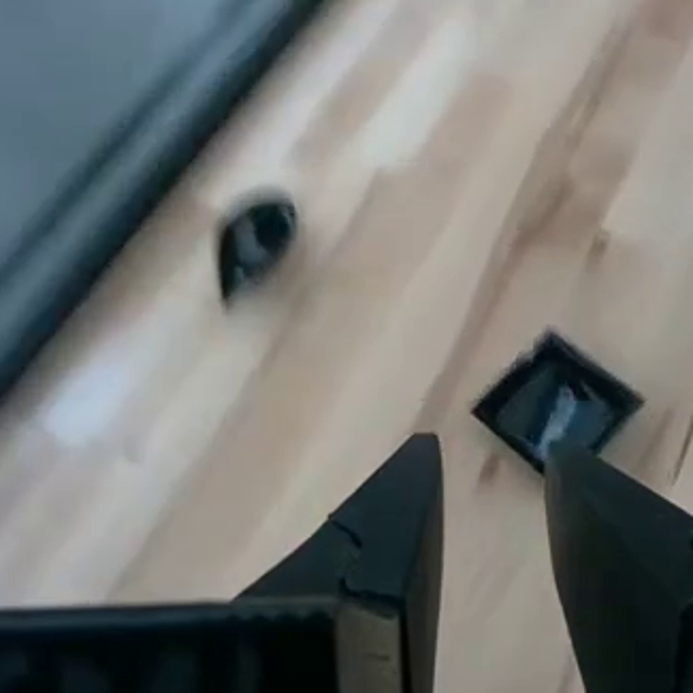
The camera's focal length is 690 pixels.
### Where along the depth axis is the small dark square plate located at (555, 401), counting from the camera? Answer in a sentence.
The small dark square plate is at a depth of 35.1 centimeters.

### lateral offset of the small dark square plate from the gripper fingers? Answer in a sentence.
The TCP must translate sideways to align with the small dark square plate, by 4.9 centimeters right.

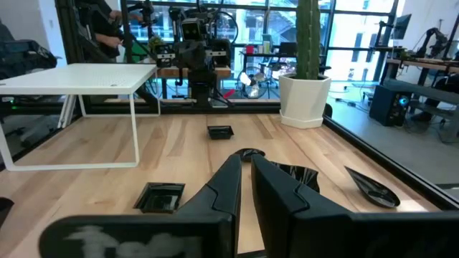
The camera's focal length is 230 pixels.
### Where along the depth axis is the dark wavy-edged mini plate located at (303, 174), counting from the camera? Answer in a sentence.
The dark wavy-edged mini plate located at (303, 174) is at a depth of 40.9 centimeters.

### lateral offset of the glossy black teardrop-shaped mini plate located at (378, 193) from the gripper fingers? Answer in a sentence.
The TCP must translate sideways to align with the glossy black teardrop-shaped mini plate located at (378, 193), by 23.1 centimeters right.

